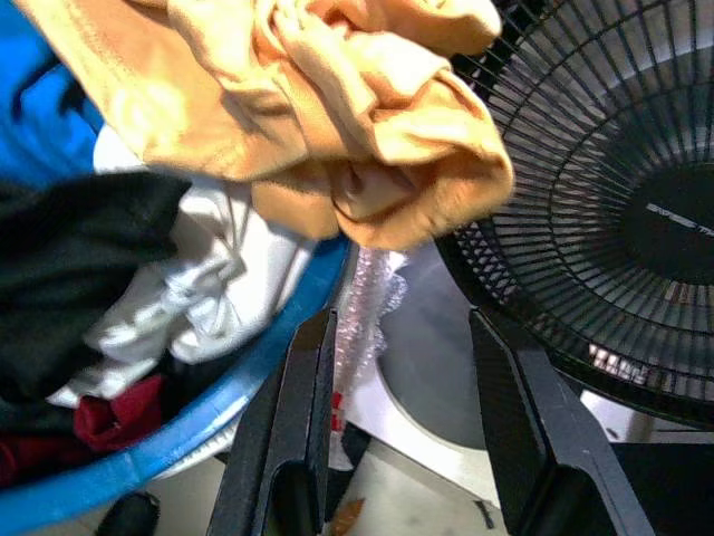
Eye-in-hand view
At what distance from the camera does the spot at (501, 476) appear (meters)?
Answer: Maybe 0.086 m.
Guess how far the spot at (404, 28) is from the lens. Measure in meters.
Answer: The camera is 0.135 m from the spot at (404, 28).
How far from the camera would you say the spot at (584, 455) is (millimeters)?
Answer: Its depth is about 68 mm.
